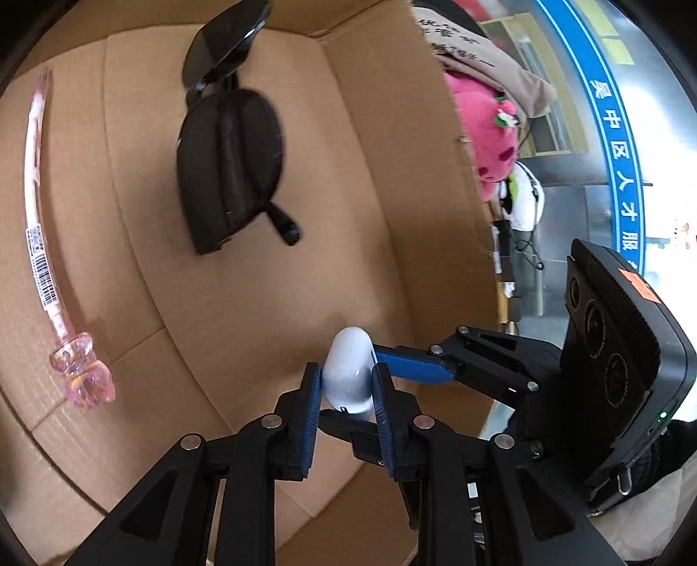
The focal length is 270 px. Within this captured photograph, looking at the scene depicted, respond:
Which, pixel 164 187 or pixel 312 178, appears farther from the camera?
pixel 312 178

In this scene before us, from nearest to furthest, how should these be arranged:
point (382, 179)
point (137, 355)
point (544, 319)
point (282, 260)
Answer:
point (137, 355) → point (282, 260) → point (382, 179) → point (544, 319)

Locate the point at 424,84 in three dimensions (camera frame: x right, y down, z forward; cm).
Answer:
(4.7, -12.8, 12.0)

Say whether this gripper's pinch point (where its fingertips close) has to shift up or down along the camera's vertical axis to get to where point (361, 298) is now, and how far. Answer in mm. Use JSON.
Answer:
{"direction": "up", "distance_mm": 32}

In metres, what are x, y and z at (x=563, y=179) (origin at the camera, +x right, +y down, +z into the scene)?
(0.533, -0.283, 0.448)

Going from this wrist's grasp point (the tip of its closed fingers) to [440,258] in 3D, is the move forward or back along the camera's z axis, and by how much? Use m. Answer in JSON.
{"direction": "forward", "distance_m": 0.049}

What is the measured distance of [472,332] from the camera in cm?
14.2

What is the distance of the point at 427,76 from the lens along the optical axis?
0.380 ft

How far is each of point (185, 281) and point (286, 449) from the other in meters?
0.08

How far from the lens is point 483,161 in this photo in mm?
279

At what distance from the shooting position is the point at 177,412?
0.09 m

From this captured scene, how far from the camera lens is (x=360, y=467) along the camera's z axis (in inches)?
7.29

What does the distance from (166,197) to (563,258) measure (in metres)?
0.80

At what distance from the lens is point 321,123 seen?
0.14m

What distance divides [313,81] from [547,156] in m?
0.63

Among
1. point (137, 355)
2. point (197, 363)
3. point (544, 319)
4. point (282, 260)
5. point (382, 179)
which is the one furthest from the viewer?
point (544, 319)

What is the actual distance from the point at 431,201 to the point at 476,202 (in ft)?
0.10

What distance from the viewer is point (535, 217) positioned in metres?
0.45

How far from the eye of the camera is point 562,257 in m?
0.54

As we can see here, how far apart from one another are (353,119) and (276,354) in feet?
0.53

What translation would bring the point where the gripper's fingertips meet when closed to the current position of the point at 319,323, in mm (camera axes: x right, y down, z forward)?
(-16, -18, 19)

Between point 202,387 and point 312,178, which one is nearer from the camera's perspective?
point 202,387

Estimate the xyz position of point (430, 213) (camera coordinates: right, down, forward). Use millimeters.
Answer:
(55, -54, 167)

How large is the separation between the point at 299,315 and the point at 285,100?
0.411 ft

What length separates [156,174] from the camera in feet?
0.27

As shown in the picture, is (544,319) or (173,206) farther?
(544,319)

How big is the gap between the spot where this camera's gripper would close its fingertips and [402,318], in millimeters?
95
